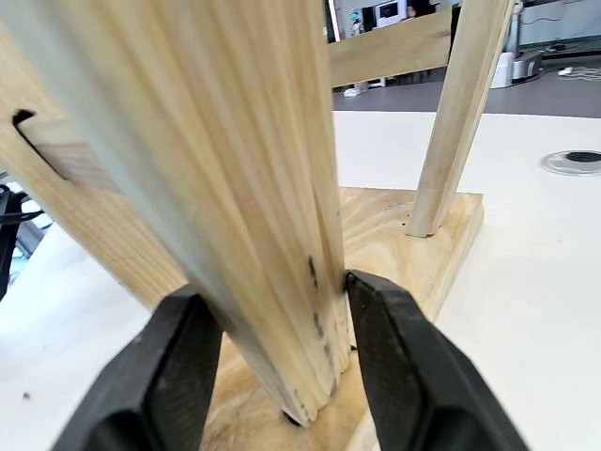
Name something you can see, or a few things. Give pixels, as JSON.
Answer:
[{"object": "round cable grommet", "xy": [575, 161]}]

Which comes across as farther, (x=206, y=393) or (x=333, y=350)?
(x=333, y=350)

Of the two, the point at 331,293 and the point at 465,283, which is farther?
the point at 465,283

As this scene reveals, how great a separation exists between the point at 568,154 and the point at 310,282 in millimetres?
329

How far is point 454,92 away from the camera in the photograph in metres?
0.14

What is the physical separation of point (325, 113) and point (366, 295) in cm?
4.9

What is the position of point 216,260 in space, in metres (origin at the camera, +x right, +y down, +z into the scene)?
(-0.017, 0.002, 0.061)

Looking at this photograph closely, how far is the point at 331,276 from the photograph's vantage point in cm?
9.1

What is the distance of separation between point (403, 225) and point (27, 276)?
48.2cm

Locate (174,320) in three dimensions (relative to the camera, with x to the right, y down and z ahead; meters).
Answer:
(-0.028, 0.016, 0.066)

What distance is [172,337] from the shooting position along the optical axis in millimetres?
62

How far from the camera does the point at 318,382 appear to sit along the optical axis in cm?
10.6

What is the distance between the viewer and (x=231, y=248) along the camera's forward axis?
0.201ft

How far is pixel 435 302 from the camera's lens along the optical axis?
160 mm

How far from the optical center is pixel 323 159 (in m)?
0.07

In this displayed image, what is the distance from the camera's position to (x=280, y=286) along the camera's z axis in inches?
2.91

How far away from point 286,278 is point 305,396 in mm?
54
